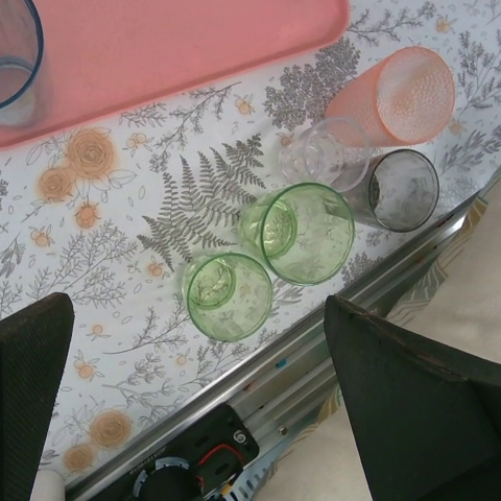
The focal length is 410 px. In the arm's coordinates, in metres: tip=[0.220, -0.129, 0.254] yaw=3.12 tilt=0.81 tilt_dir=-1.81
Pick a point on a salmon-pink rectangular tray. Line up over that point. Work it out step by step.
Salmon-pink rectangular tray: at (119, 54)
Where the gripper would land: (142, 251)
Offset right in the picture ≈ -0.020 m
Offset up in the picture ≈ 0.178 m
Picture right, in the arm's axes = (cos(yaw), sin(yaw)) = (cos(3.12), sin(3.12)) = (-1.000, 0.022)
Picture up, in the arm's axes = (-sin(yaw), cos(yaw)) = (-0.022, -1.000)
Move = offset right × picture right + offset up × picture up = -0.020 × (-1.000, 0.022) + 0.178 × (-0.022, -1.000) = (0.016, -0.178) m
New position = tip + move = (0.220, -0.129) + (0.016, -0.178) = (0.236, -0.307) m
Length of the move = √(0.016² + (-0.178)²) = 0.179 m
Lined up before moving (within 0.02 m)? 0.179 ≥ 0.02, so no
